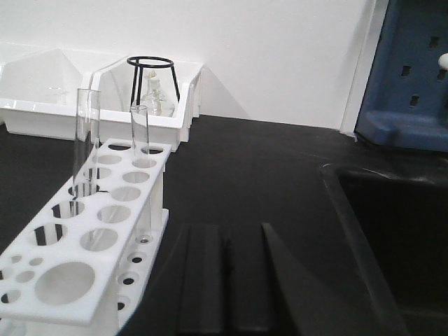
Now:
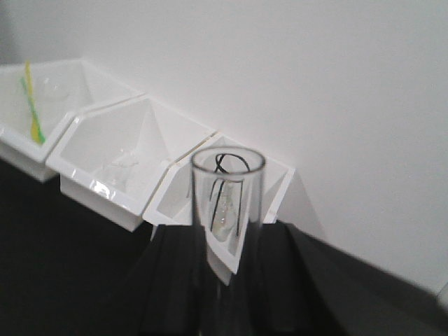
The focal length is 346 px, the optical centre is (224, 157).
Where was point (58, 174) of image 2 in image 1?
[1, 124]
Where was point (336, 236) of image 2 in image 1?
[254, 108]
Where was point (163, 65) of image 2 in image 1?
[60, 13]
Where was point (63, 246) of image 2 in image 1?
[27, 158]
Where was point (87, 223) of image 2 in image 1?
[41, 144]
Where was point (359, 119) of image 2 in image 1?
[233, 0]
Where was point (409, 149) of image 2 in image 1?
[277, 11]
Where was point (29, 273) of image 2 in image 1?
[5, 175]
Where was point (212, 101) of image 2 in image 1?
[114, 30]
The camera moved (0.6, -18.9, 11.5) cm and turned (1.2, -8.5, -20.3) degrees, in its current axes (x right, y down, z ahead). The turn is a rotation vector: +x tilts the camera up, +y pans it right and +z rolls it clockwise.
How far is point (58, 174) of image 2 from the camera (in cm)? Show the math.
Same point in image 1: (1, 124)
Lens distortion: small
Corrected for the turn = (1, 124) rotated by (-1.2, 8.5, 20.3) degrees = (89, 72)
Disparity in y = 72 − 174 = -102 px
Pixels from centre = 72 − 157 = -85 px
Depth = (focal length × move down − pixels from centre × move ahead) / disparity = (346 × (-18.9) − (-85) × 11.5) / (-102) = (-6539.4 − (-977.5)) / (-102) = -5561.9 / (-102) = 54.5 cm
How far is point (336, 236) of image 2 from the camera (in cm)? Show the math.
Same point in image 1: (254, 108)
Lens distortion: small
Corrected for the turn = (254, 108) rotated by (-1.2, 8.5, 20.3) degrees = (320, 137)
Disparity in y = 137 − 236 = -99 px
Pixels from centre = 137 − 157 = -20 px
Depth = (focal length × move down − pixels from centre × move ahead) / disparity = (346 × (-18.9) − (-20) × 11.5) / (-99) = (-6539.4 − (-230)) / (-99) = -6309.4 / (-99) = 63.7 cm
